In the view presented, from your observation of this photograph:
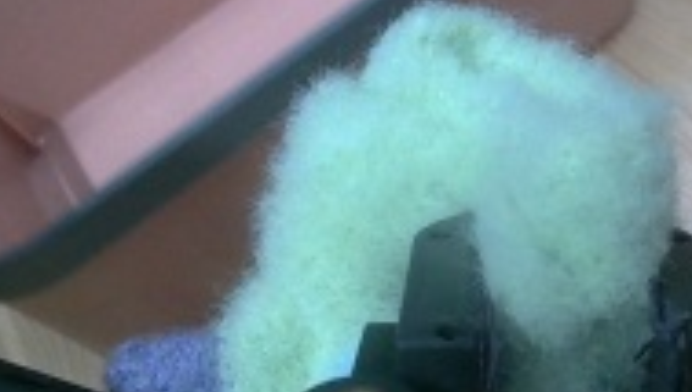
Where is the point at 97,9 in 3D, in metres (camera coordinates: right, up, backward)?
(-0.110, 0.084, -0.389)

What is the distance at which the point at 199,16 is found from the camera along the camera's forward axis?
0.413 metres

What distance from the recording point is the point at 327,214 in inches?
3.62

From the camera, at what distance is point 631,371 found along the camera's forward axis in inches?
3.20

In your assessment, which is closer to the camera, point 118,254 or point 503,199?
point 503,199

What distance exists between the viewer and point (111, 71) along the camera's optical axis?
406mm

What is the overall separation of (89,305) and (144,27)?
192mm

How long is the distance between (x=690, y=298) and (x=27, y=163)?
0.362 m

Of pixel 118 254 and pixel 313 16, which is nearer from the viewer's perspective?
pixel 118 254

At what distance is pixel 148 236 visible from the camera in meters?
0.241

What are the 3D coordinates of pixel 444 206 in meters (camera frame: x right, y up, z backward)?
(0.011, -0.001, -0.090)

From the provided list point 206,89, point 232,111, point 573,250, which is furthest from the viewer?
point 206,89

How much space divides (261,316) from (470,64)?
3.8 cm

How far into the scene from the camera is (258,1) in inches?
16.02

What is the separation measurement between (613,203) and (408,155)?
2.4 centimetres

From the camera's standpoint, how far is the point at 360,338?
8.8 centimetres

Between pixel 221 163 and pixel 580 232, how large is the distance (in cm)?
16.8

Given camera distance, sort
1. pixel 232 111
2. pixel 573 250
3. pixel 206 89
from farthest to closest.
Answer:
pixel 206 89 → pixel 232 111 → pixel 573 250

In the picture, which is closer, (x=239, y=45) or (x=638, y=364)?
(x=638, y=364)

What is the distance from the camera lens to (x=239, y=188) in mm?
248

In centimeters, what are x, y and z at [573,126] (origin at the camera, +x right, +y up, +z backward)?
(2.4, 0.7, -8.3)

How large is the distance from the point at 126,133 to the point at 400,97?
1.014ft

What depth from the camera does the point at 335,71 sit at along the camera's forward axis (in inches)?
9.28
